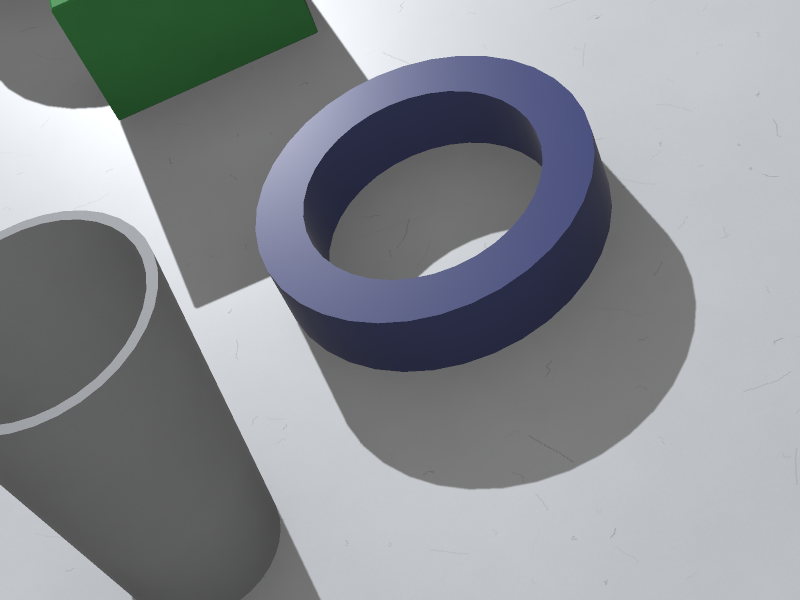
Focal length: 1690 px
Input: Is point (97, 29) less than 400 millimetres out from the lens? (yes/no)
Output: no
Input: Please tell me the depth of point (339, 78) as seen from the camera.
Output: 592 millimetres
Input: Which one is farther, camera-wise: point (413, 68) or point (73, 353)?
Output: point (413, 68)
Input: What's the 3D distance point (339, 78) to point (97, 29)?
Output: 85 millimetres
Input: Work out whether point (69, 474) or point (272, 449) is the more distant one.
Output: point (272, 449)
Input: Quick sanity check: point (77, 562) more than 240 millimetres out from the camera? (yes/no)
Output: yes
Input: How distant is point (73, 353) from point (272, 449)?
Output: 73 millimetres
